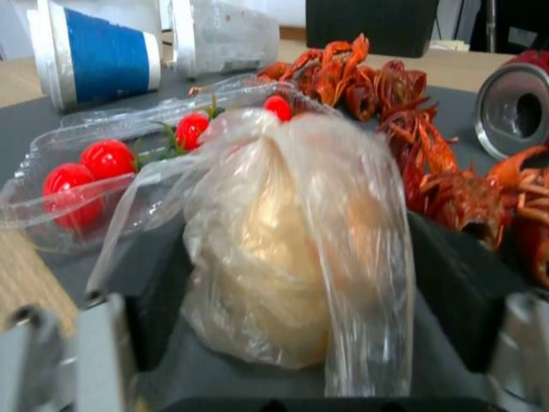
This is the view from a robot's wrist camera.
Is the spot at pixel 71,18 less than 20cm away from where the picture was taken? no
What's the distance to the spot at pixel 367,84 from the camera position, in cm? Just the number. 27.7
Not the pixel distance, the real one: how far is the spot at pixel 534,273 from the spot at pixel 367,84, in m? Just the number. 0.193
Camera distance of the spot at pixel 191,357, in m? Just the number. 0.111
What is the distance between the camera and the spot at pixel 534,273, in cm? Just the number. 12.2
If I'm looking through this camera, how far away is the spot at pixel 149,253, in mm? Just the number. 95
